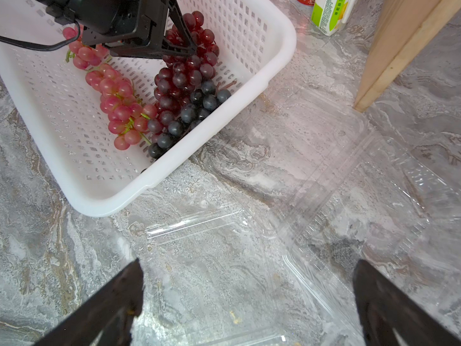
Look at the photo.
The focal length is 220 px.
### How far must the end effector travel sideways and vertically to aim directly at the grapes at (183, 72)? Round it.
Left 3 inches / up 2 inches

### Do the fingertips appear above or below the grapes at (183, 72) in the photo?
Below

